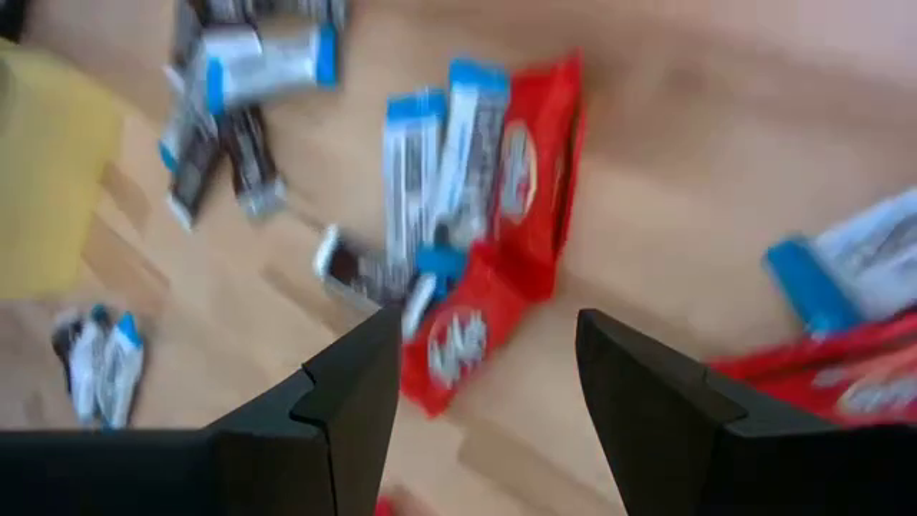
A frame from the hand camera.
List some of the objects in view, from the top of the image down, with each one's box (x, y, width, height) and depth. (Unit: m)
1. white and blue packet: [205, 23, 133, 93]; 0.250 m
2. white and blue packet: [159, 26, 103, 147]; 0.297 m
3. red snack packet: [401, 53, 184, 364]; 0.188 m
4. white and blue packet: [426, 59, 84, 190]; 0.199 m
5. white and blue packet: [383, 87, 64, 185]; 0.217 m
6. white and blue packet: [765, 188, 152, 149]; 0.141 m
7. red snack packet: [711, 312, 206, 115]; 0.133 m
8. white and blue packet: [96, 312, 49, 118]; 0.322 m

